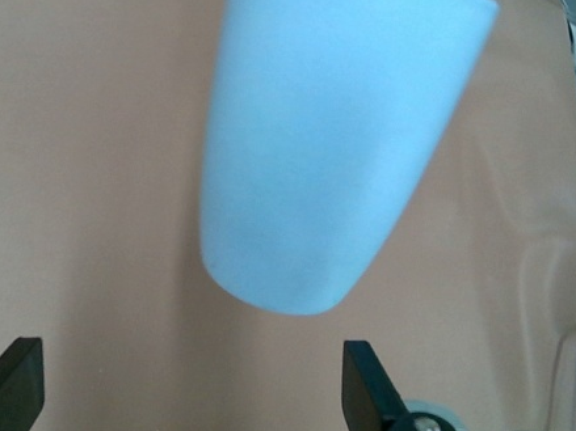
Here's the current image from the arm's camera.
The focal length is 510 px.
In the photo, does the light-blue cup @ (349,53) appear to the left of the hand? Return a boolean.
False
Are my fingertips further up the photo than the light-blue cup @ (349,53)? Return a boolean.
False.
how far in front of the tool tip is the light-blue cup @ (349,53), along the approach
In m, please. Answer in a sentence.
I'd say 0.017 metres.
